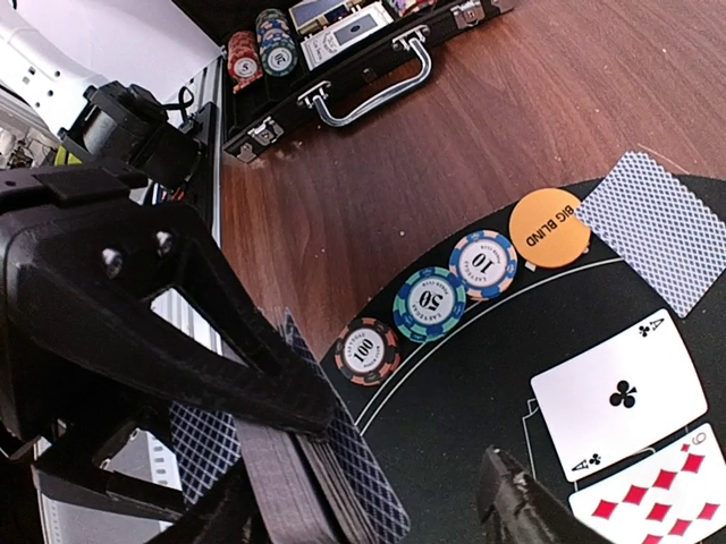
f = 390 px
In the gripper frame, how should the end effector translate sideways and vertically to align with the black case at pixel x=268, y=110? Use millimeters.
left 91 millimeters; up 90 millimeters
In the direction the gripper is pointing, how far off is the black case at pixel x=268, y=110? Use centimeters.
approx. 28.1 centimeters
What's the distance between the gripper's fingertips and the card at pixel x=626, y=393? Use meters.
approx. 0.147 meters
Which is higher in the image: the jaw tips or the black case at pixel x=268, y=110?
the black case at pixel x=268, y=110
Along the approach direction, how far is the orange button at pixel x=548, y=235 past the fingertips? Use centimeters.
approx. 13.0 centimeters
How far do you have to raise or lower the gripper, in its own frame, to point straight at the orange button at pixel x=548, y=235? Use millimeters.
up 24 millimeters
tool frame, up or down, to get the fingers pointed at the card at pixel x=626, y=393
down
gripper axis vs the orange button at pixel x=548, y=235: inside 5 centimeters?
no
